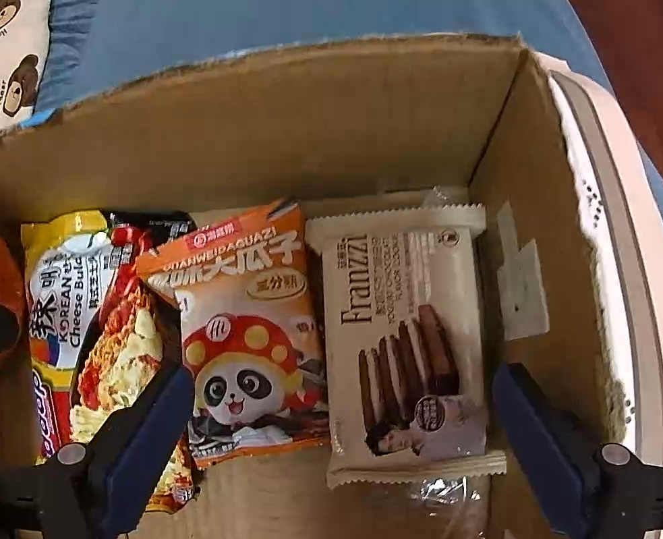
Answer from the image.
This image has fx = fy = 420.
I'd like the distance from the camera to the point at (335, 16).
about 61.9 cm

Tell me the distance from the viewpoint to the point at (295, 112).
about 13.1 cm

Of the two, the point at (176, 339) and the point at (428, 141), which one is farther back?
the point at (176, 339)

